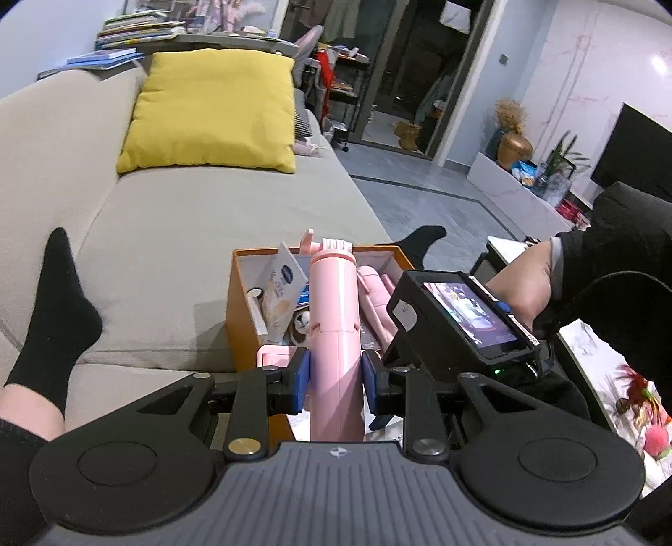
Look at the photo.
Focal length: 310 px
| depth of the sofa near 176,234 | 47.7 cm |
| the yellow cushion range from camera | 66.0 cm |
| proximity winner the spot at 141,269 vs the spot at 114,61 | the spot at 141,269 |
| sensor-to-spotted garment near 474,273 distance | not in this picture |
